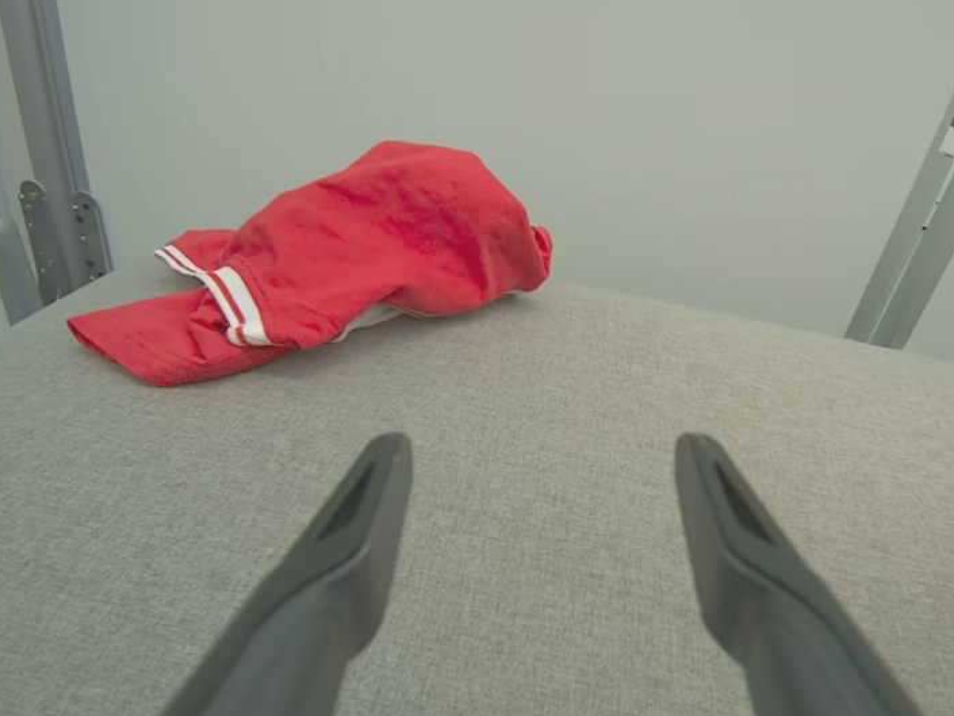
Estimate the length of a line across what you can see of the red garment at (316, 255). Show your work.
Real span ≈ 24.1 cm
Opposite edges: (67, 322), (518, 201)
Span in the image = √((518 − 67)² + (322 − 201)²) = 467 px
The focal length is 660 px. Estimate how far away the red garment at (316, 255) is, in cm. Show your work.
Distance = focal length × real span ÷ span in the image = 660 × 24.1 ÷ 467 = 34.1 cm
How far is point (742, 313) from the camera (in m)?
0.79
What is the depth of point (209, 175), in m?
0.78
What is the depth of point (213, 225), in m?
0.81
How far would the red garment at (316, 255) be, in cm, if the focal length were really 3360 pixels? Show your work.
Distance = focal length × real span ÷ span in the image = 3360 × 24.1 ÷ 467 = 173.4 cm
